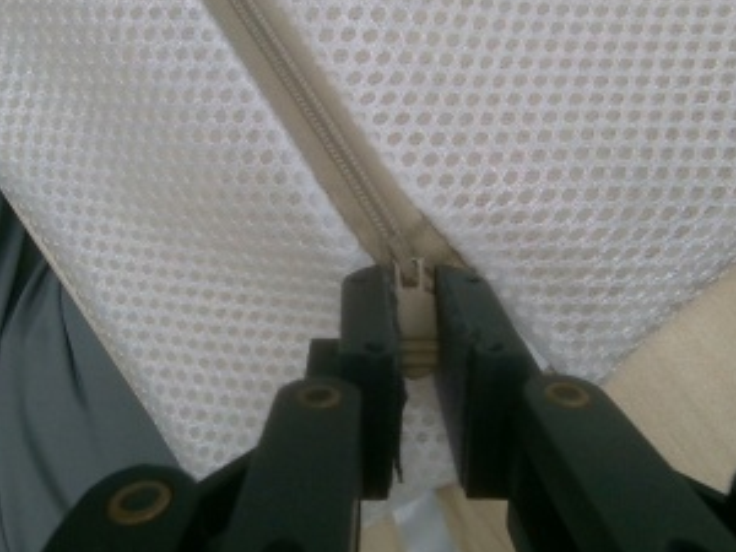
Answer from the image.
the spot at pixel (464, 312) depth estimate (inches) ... 3.3
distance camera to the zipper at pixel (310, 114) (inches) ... 4.1
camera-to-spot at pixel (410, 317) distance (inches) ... 3.8
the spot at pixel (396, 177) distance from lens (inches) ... 4.2
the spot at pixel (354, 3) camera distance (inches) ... 4.1
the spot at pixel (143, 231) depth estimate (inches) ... 4.5
